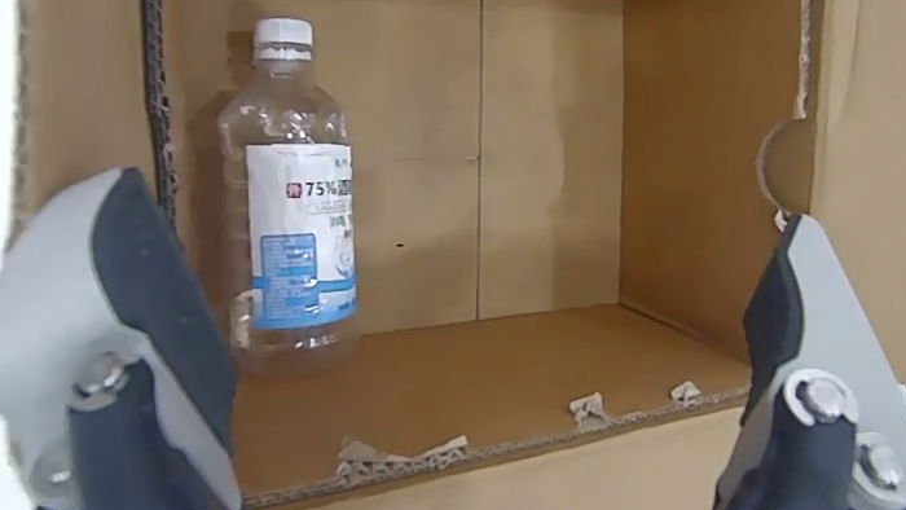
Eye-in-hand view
From this photo, how wide is the blue-and-white label?
about 4.9 centimetres
The blue-and-white label: how long?
about 9.0 centimetres
